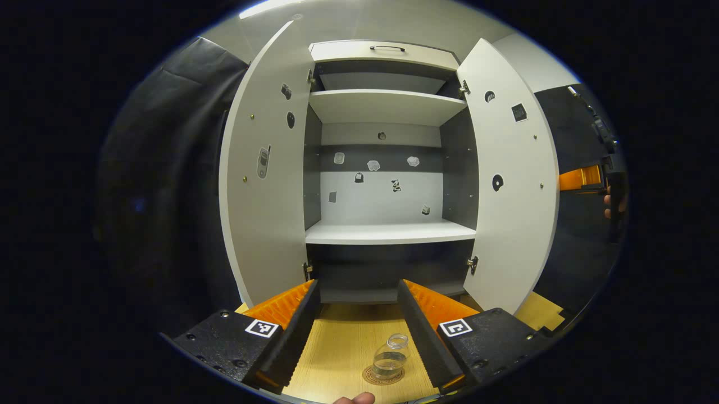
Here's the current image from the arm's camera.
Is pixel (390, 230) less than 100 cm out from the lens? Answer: Yes
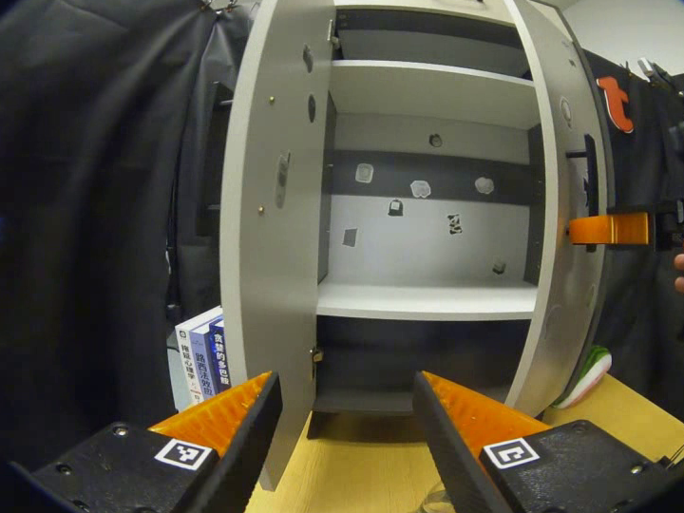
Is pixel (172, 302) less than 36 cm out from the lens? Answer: No
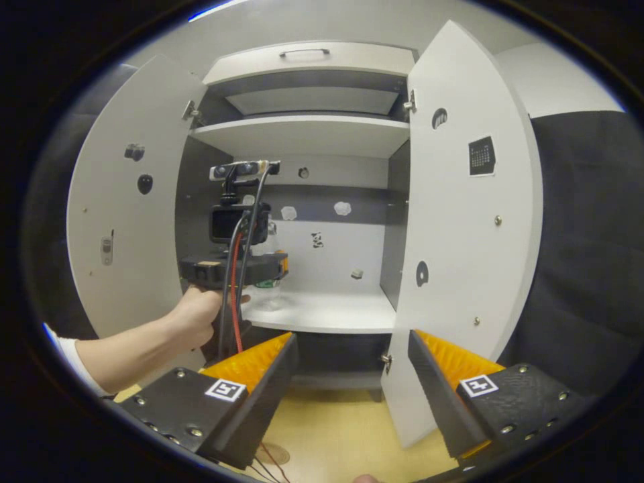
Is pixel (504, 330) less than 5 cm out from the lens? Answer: No
